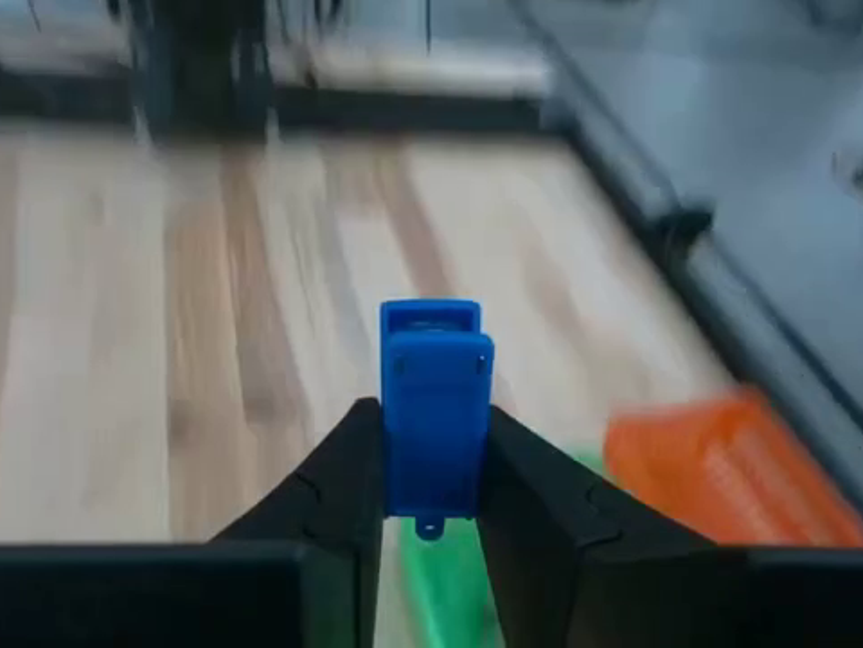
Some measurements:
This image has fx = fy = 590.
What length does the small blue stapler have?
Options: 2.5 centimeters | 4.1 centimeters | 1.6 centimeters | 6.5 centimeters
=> 4.1 centimeters
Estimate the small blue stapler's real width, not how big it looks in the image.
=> 1.7 centimeters.
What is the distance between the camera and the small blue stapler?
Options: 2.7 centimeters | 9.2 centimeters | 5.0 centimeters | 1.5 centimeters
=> 9.2 centimeters
